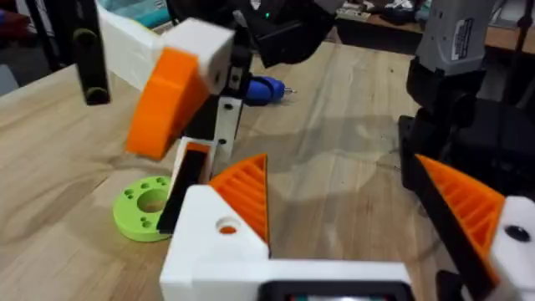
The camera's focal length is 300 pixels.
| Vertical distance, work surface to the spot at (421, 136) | 42mm. |
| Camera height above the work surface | 285mm. |
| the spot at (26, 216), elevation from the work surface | 0mm. |
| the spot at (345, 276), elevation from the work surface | 203mm. |
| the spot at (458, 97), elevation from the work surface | 120mm. |
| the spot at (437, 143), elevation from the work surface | 41mm. |
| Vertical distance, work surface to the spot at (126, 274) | 0mm. |
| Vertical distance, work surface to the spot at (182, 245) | 194mm. |
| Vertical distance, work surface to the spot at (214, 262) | 196mm. |
